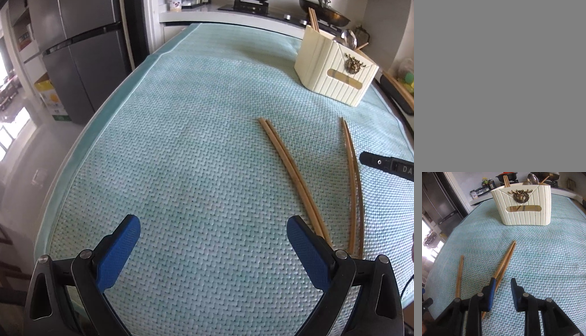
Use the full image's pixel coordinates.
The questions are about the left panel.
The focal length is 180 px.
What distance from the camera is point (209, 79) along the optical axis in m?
0.29

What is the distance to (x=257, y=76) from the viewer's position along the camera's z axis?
0.31 meters

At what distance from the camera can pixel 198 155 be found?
0.20 m

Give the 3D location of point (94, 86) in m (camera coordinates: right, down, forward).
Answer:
(-0.730, -0.522, 0.877)

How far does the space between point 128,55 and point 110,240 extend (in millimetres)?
926

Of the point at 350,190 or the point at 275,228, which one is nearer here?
the point at 275,228

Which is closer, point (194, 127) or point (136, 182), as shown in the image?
point (136, 182)

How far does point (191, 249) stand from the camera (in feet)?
0.48

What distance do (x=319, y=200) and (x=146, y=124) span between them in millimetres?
244

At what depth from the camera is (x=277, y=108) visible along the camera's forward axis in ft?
0.84

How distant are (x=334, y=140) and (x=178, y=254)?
267 millimetres

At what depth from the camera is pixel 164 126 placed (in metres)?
0.23

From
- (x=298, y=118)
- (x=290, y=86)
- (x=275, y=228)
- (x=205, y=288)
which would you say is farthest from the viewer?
(x=290, y=86)

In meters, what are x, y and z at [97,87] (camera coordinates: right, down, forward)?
(-0.712, -0.512, 0.888)

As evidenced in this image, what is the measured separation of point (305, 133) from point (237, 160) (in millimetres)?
120

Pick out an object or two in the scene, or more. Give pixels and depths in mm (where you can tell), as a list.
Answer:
- teal mat (185, 163): 196 mm
- cutting board (405, 97)
- grey fridge (79, 49)

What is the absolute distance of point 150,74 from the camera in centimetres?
30.2

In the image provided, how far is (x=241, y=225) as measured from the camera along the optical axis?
15.9 cm
